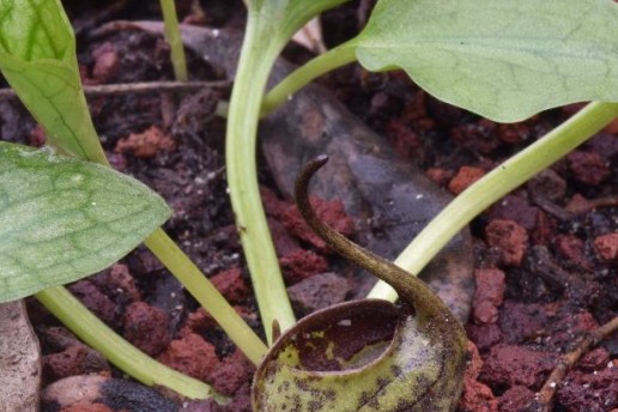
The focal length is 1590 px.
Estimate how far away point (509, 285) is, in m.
0.201
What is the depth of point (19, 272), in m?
0.158
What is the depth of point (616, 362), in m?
0.184
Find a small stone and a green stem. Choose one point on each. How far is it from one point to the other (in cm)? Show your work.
Small stone: pixel (516, 367), depth ≈ 18.6 cm
Green stem: pixel (247, 173), depth ≈ 19.4 cm
Difference in the image plane ≈ 3.9 cm
Depth difference = 19.4 - 18.6 = 0.8 cm
Distance = √(difference in the image plane² + depth difference²) = √(3.9² + 0.8²) = 4.0 cm
